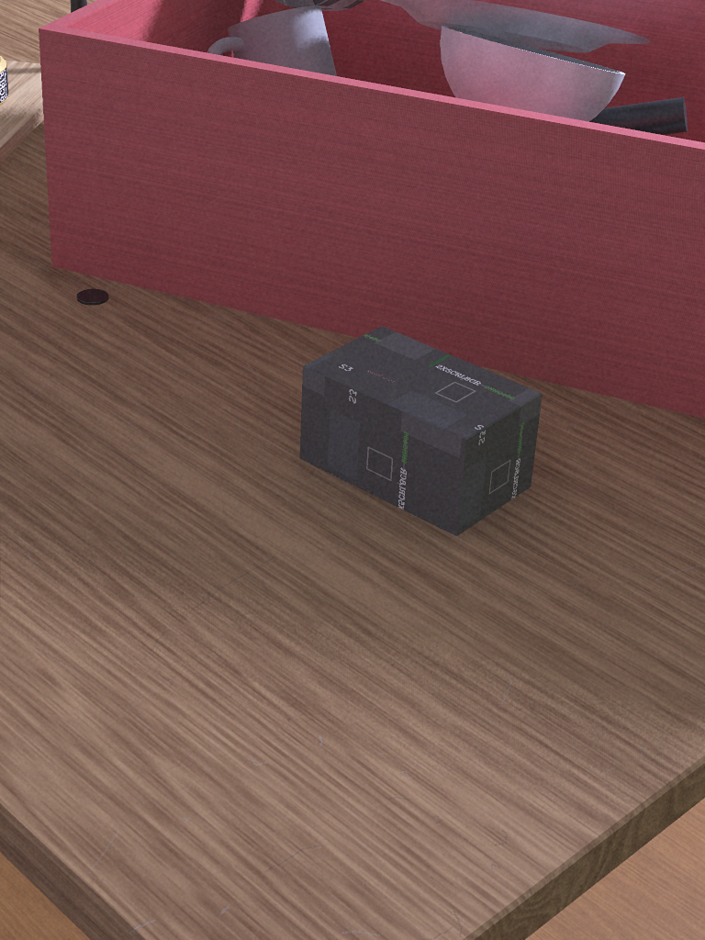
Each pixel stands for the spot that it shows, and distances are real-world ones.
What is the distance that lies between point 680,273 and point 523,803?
387 millimetres

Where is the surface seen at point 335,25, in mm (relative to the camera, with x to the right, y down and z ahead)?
(-15, -384, 1400)

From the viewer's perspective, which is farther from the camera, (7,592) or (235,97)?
(235,97)

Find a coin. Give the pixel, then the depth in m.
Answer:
[92,296], 1.106 m

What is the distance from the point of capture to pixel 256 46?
1.21 meters

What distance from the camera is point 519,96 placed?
110.5cm

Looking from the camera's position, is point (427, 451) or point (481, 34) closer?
point (427, 451)

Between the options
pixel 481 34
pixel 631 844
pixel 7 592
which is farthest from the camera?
pixel 481 34

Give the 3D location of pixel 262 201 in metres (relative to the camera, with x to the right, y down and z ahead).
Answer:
(-0.059, -0.175, 1.055)

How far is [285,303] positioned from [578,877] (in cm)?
50.6

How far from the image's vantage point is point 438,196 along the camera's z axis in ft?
3.30

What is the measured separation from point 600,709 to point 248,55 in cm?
64.9

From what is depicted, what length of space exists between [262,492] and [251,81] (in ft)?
0.91

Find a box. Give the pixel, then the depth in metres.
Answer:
(419, 428), 0.869 metres

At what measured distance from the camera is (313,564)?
855mm

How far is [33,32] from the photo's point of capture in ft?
5.25

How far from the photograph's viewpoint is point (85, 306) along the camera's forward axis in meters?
1.10

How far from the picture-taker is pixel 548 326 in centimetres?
101.8

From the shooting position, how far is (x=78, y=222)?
3.677 ft
